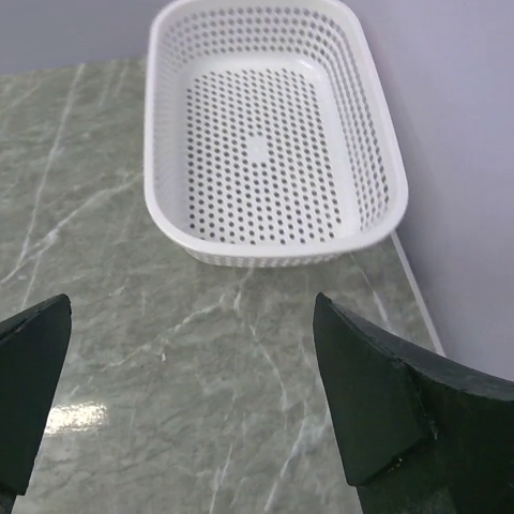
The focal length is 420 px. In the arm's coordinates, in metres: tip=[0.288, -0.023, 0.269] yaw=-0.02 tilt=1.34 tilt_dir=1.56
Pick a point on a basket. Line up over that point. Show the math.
Basket: at (273, 165)
Spot straight below the gripper: (210, 403)
Offset right in the image ≈ 0.073 m
Offset up in the image ≈ 0.264 m
Image right, in the arm's axes = (cos(yaw), sin(yaw)) = (cos(-0.02), sin(-0.02)) = (1.000, -0.020)
Image up, in the arm's axes = (-sin(yaw), cos(yaw)) = (0.020, 1.000)
Move = offset right · image right + offset up · image up = 0.073 · (1.000, -0.020) + 0.264 · (0.020, 1.000) = (0.078, 0.263) m
Target = tip + move = (0.288, -0.023) + (0.078, 0.263) = (0.366, 0.240) m
Distance to move = √(0.078² + 0.263²) = 0.274 m
Lined up to begin with (within 0.02 m)? 0.274 ≥ 0.02, so no
